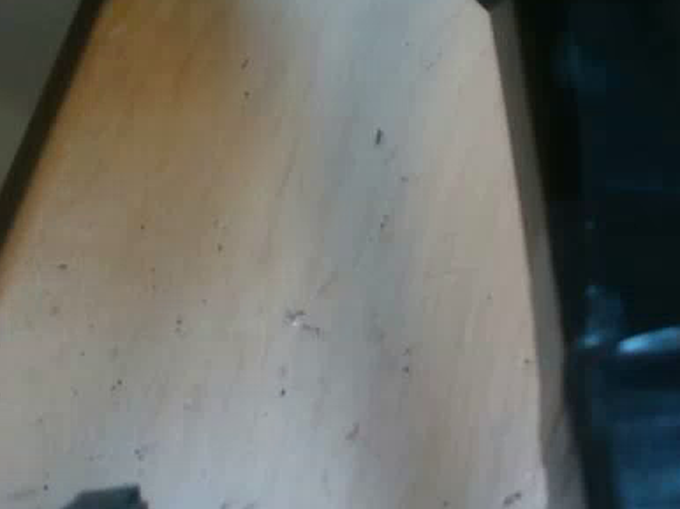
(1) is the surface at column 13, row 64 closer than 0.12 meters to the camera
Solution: Nope.
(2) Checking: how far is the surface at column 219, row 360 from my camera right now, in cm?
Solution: Looks like 24.6 centimeters.
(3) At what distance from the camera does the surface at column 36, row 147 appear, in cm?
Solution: Around 27.2 centimeters.
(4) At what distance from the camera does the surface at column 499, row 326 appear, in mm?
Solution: About 244 millimeters.
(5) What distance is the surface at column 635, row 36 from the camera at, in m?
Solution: I'd say 0.090 meters.
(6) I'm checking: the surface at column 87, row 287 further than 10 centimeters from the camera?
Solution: Yep.
